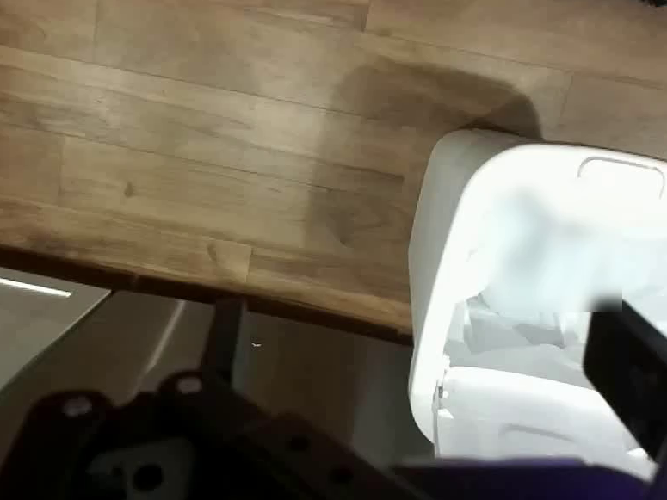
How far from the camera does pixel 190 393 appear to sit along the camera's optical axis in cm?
11.0

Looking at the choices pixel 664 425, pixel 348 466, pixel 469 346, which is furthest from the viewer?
pixel 469 346

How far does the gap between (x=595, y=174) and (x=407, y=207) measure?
63.0cm

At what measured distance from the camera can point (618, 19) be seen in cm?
118.3

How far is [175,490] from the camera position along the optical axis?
114 mm

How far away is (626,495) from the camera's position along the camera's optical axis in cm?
9.1

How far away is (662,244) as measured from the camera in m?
0.794

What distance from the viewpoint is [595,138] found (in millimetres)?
1241

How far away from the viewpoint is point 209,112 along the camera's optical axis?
1.261 metres

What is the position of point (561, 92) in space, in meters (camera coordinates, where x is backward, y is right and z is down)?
(-1.221, 0.428, -0.297)

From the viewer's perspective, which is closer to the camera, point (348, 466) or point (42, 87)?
point (348, 466)

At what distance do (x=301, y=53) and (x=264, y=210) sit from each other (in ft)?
1.048

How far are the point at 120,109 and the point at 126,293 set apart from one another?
375 mm

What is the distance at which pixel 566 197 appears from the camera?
71.1 centimetres

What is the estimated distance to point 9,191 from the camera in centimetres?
132.6

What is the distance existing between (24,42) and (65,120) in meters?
0.167

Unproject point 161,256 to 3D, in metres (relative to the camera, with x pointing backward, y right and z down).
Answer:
(-1.350, -0.374, 0.013)

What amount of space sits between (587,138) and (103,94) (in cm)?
95.5

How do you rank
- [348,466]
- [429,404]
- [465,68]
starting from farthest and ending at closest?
[465,68], [429,404], [348,466]

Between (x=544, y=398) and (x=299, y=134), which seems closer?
(x=544, y=398)

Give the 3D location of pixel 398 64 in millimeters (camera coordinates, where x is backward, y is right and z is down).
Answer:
(-1221, 123, -353)

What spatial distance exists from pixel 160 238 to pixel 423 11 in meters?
0.698

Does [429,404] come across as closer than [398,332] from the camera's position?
Yes
